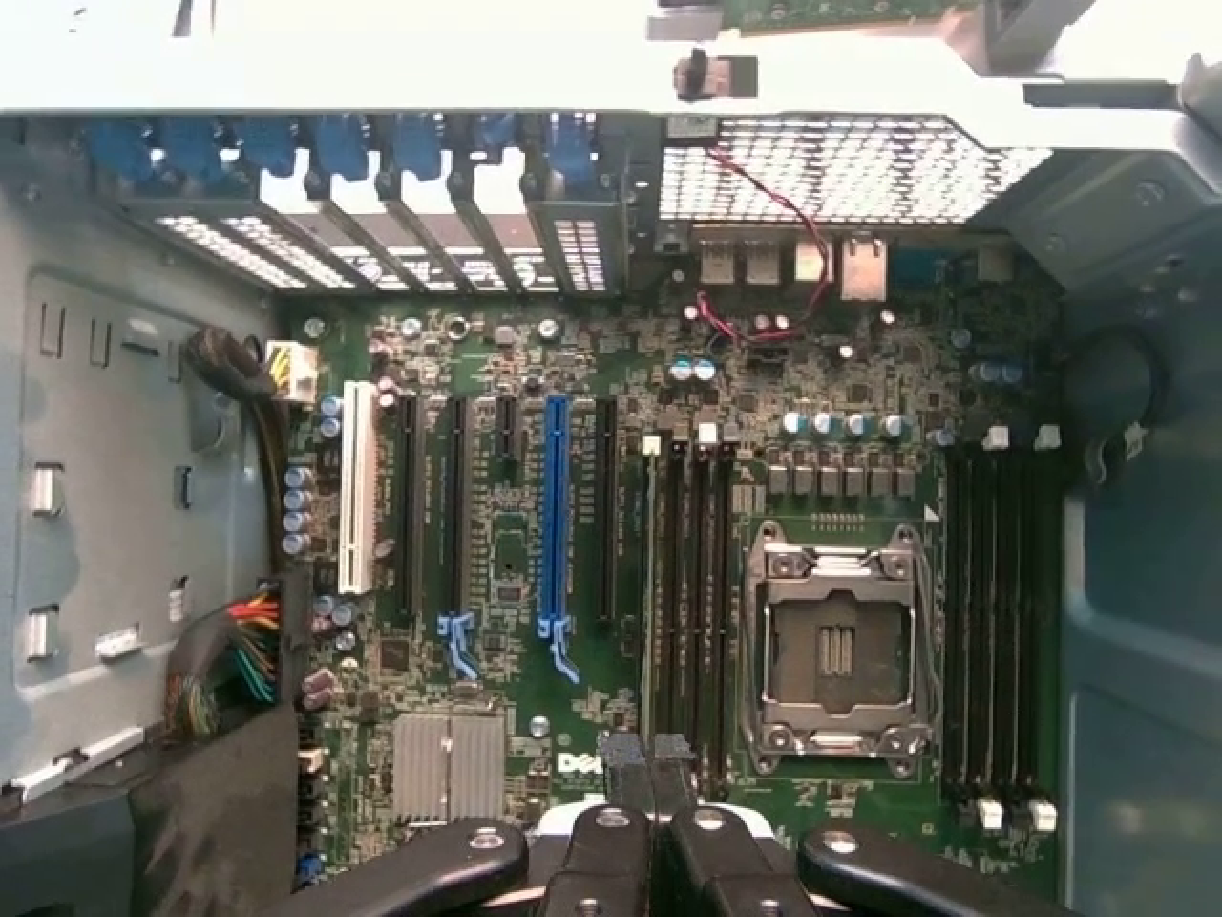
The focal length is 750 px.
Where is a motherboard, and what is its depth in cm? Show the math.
Location: (587, 520)
Edge pixels: (313, 566), (1056, 572)
Span in the image = √((1056 - 313)² + (572 - 566)²) = 743 px
Actual span ≈ 30.9 cm
Depth = focal length × actual span / span in the image = 750 × 30.9 / 743 = 31.2 cm
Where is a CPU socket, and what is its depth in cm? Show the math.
Location: (837, 667)
Edge pixels: (836, 755), (842, 549)
Span in the image = √((842 - 836)² + (755 - 549)²) = 206 px
Actual span ≈ 8.4 cm
Depth = focal length × actual span / span in the image = 750 × 8.4 / 206 = 30.6 cm
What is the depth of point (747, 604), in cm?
30.9
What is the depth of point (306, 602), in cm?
30.9
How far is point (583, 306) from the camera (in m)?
0.318
